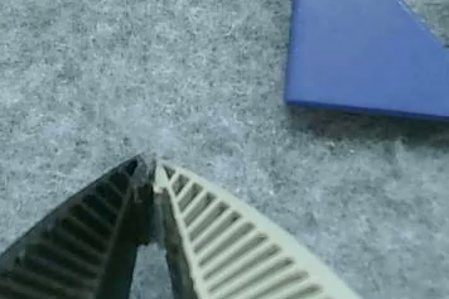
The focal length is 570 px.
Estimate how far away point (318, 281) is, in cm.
8.6
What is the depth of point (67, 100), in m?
0.135
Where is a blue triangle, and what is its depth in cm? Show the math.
Location: (365, 54)
Edges: (298, 104), (408, 8)
Apparent span = sqrt((408 - 298)^2 + (104 - 8)^2) = 146 px
Real span ≈ 3.1 cm
Distance = focal length * real span / apparent span = 570 * 3.1 / 146 = 12.1 cm
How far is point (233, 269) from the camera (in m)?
0.090
